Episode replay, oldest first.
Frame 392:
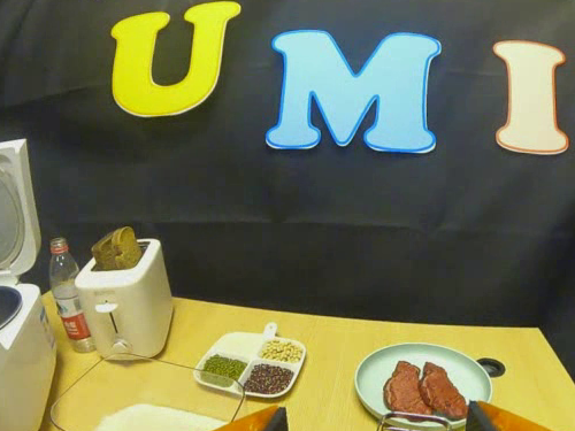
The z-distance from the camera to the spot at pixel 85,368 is 0.502 m.
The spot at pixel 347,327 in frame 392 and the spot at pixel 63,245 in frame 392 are 0.526 m apart.
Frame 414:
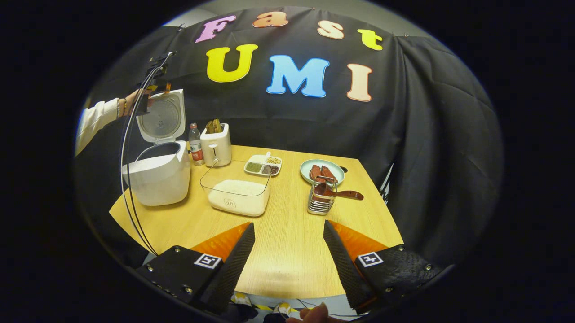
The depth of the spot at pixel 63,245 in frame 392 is 0.521 m.
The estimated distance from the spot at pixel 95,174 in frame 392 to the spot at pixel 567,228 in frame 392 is 1.067 m.
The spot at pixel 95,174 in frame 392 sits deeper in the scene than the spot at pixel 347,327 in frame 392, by 0.169 m.
